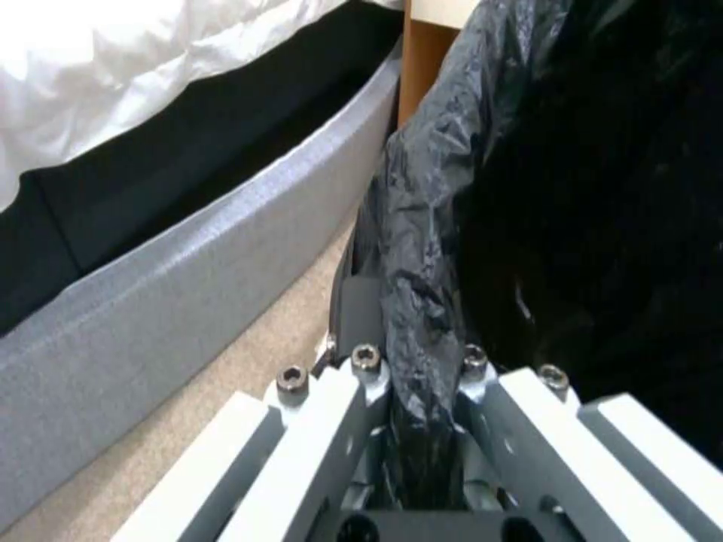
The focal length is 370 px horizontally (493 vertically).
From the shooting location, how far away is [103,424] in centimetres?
47.6

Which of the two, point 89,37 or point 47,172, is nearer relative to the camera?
point 89,37

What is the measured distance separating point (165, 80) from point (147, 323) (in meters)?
0.229

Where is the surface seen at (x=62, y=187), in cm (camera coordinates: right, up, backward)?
(-31.1, 6.4, -37.8)

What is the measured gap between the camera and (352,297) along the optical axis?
114mm

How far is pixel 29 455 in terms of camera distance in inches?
16.52

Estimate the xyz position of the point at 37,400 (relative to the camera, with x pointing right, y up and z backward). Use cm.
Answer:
(-36.1, -10.9, -40.4)

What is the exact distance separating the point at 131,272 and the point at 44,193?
0.108 m

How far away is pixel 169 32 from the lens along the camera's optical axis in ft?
1.267

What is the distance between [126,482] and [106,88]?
14.46 inches

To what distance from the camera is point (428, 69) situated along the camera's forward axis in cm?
90.3

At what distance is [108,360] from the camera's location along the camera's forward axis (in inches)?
17.76

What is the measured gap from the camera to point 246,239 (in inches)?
21.72

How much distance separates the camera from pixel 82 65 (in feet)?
1.062

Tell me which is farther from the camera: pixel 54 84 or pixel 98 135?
pixel 98 135

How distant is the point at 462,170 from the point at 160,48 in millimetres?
389

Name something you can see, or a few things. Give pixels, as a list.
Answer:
- black liner (418, 301)

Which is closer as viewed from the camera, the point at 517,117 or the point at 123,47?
the point at 517,117
